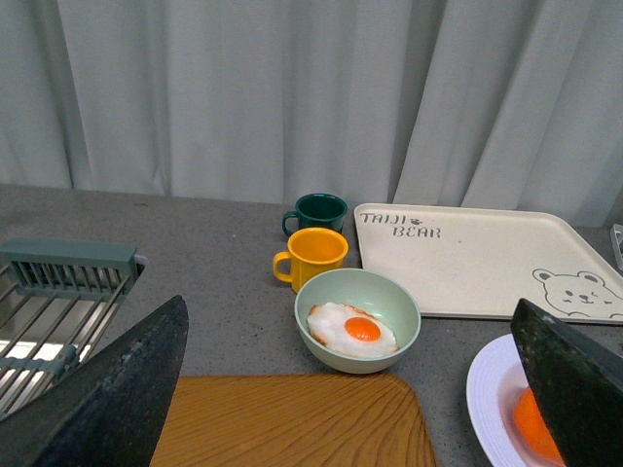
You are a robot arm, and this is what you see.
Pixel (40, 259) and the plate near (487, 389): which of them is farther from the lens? Pixel (40, 259).
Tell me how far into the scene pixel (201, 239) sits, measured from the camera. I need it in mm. 610mm.
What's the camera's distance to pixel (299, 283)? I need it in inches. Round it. 19in.
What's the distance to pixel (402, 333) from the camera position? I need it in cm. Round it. 42cm.
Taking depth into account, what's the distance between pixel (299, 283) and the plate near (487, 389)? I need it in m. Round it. 0.24m.
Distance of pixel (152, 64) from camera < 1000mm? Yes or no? Yes.
